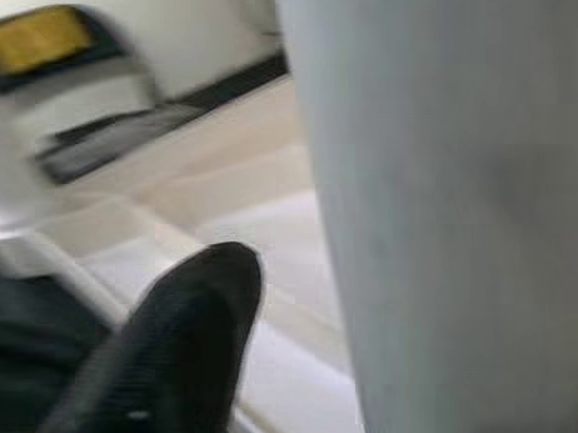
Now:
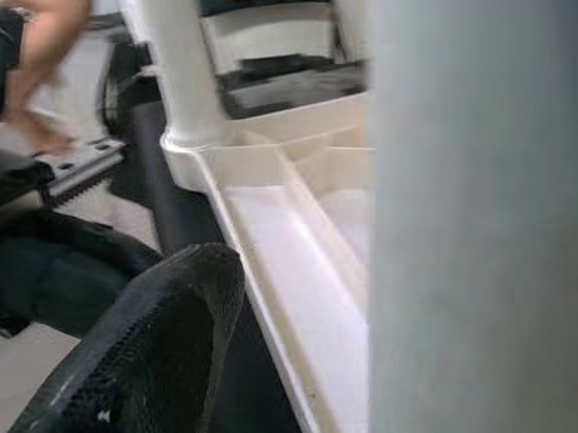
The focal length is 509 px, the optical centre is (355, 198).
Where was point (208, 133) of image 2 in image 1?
[36, 208]
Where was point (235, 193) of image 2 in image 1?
[92, 260]
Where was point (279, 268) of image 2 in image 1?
hidden
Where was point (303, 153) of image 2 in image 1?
[155, 195]
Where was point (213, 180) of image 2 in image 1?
[65, 253]
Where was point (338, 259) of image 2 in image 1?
hidden
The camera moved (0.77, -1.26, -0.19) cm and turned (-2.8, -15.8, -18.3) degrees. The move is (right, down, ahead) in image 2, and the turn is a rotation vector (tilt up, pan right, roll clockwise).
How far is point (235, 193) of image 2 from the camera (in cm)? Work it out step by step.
Match in image 1: (92, 260)
Lens distortion: small
With the camera's turn undone = (92, 260) rotated by (2.8, 15.8, 18.3) degrees = (248, 174)
Shift in y = 174 - 193 = -19 px
Pixels from centre = 174 - 198 = -24 px
Depth = (focal length * move down - pixels from centre * move ahead) / shift = (509 * (-1.26) - (-24) * (-0.19)) / (-19) = (-641.34 - 4.56) / (-19) = -645.9 / (-19) = 34.0 cm
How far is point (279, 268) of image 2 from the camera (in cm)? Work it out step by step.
Match in image 1: hidden, so can't triangulate
Depth ≈ 27.2 cm
